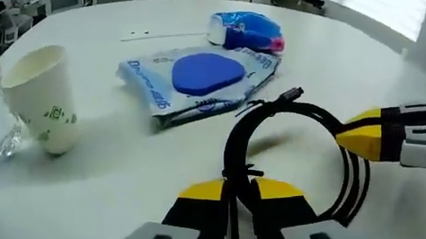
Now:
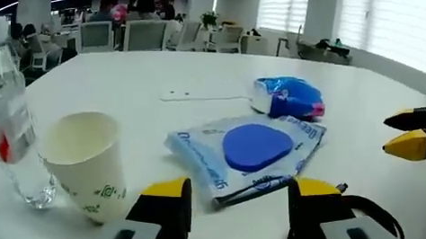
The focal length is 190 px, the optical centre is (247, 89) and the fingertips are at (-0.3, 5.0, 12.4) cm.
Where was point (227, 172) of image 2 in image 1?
[172, 94]
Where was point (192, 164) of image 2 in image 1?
[138, 88]
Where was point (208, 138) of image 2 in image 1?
[158, 66]
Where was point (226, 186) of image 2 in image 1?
[168, 106]
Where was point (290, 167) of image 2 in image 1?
[239, 93]
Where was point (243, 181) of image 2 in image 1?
[186, 101]
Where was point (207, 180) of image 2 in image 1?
[148, 100]
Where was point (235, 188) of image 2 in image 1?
[176, 108]
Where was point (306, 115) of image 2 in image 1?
[263, 48]
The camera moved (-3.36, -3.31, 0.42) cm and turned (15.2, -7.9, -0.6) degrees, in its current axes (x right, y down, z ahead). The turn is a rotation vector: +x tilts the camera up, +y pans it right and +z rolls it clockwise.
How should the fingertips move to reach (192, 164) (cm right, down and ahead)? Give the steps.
Match in image 1: (138, 88)
Lens distortion: too large to triangulate
Estimated depth ≈ 18.5 cm
Right of the camera ≈ -5.8 cm
Down from the camera ≈ 8.0 cm
From the fingertips = (right, down, depth) − fingertips = (-5.8, 8.0, 18.5) − (-0.3, 5.0, 12.4) = (-5.5, 3.0, 6.1) cm
Would closing now pinch that exact spot? no
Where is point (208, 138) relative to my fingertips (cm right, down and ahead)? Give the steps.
Match in image 1: (158, 66)
Lens distortion: too large to triangulate
Estimated depth ≈ 24.1 cm
Right of the camera ≈ -5.2 cm
Down from the camera ≈ 6.5 cm
From the fingertips = (right, down, depth) − fingertips = (-5.2, 6.5, 24.1) − (-0.3, 5.0, 12.4) = (-4.9, 1.5, 11.7) cm
Would closing now pinch that exact spot? no
